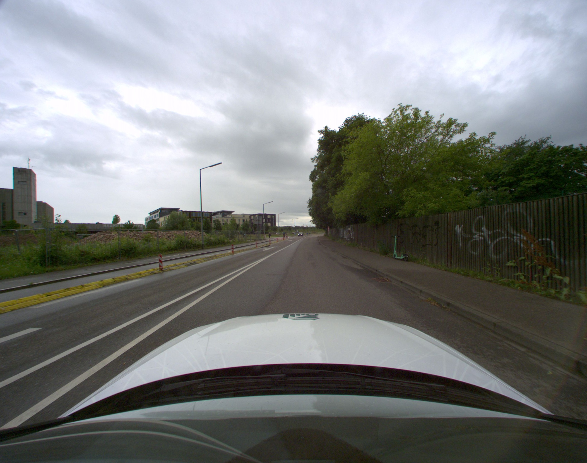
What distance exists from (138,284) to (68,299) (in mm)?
1610

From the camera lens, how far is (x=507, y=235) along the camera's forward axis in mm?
5773

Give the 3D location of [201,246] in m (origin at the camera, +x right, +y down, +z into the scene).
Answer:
(-10.33, 1.73, 23.60)

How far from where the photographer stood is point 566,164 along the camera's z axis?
36.3 meters

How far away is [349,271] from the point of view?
880 centimetres

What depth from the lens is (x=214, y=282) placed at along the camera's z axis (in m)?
7.07

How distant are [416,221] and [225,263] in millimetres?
9860

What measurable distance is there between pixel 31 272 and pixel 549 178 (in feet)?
209

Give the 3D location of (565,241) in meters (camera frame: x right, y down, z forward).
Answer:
(5.54, 0.23, 4.54)

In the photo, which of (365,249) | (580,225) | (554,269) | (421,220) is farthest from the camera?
(365,249)

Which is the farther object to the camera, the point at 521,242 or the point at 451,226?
the point at 451,226

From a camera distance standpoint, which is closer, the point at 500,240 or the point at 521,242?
the point at 521,242

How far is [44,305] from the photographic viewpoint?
16.6 feet

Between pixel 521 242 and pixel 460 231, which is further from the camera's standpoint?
pixel 460 231

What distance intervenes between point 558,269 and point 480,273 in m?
1.83

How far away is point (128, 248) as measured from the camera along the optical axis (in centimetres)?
1457

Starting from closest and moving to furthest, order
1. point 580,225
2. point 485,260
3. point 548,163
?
point 580,225
point 485,260
point 548,163

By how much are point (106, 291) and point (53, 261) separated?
7688 millimetres

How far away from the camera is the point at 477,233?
22.0 ft

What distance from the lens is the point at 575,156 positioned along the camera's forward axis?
124 ft

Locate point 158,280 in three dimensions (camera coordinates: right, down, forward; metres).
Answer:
(-4.83, 1.73, 7.63)

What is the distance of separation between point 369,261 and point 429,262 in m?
2.47

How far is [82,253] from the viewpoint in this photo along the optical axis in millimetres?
11878
